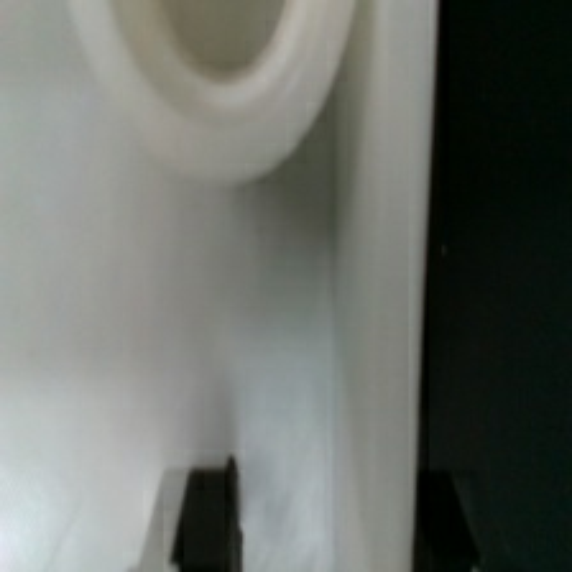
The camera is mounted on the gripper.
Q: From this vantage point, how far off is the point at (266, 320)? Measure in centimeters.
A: I'd estimate 8.5 cm.
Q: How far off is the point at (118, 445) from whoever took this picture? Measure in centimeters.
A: Approximately 8.6 cm.
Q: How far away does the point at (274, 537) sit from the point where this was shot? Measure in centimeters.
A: Depth: 9.4 cm.
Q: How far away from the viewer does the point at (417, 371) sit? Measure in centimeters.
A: The point at (417, 371) sits about 9.3 cm away.
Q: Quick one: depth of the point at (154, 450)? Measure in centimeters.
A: Close to 8.7 cm.
